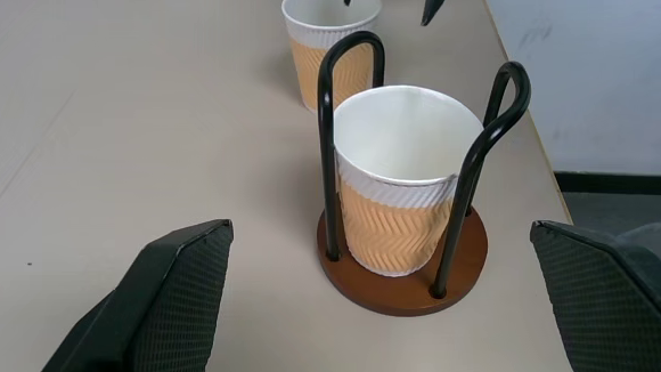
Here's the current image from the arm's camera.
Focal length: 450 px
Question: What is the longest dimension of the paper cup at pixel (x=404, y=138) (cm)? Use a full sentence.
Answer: The physical length of the paper cup at pixel (x=404, y=138) comes to roughly 10.0 cm.

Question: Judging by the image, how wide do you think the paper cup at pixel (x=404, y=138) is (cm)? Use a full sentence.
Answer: In reality, the paper cup at pixel (x=404, y=138) is 5.6 cm wide.

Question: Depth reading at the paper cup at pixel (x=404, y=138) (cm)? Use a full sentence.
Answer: The depth of the paper cup at pixel (x=404, y=138) is 25.3 cm.

